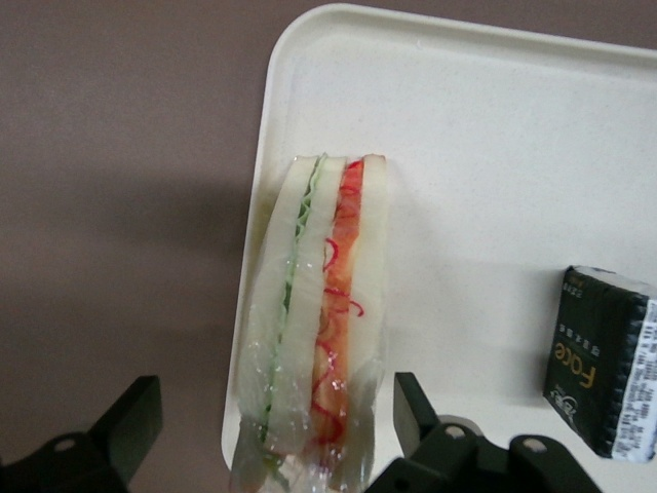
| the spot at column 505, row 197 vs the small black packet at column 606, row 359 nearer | The small black packet at column 606, row 359 |
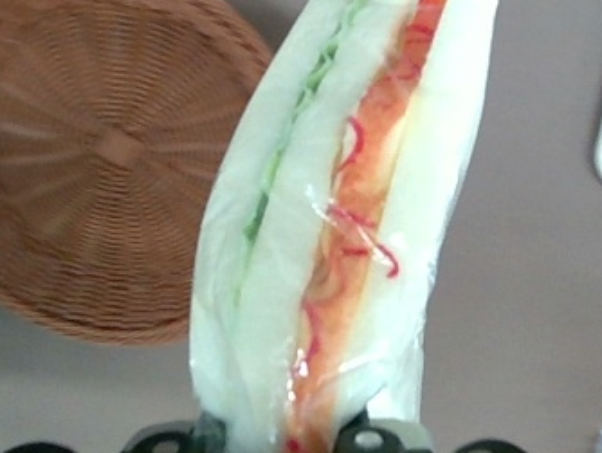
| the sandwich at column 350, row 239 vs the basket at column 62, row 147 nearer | The sandwich |
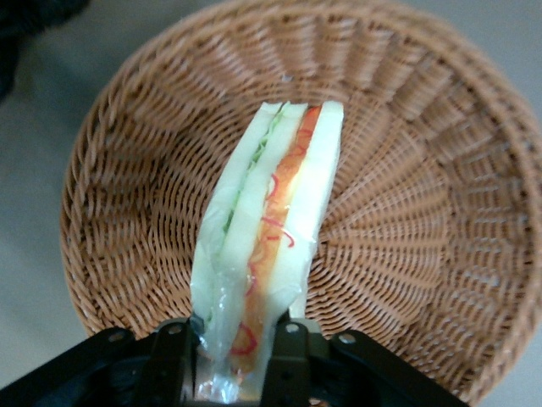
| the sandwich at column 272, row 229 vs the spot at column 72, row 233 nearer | The sandwich at column 272, row 229 |
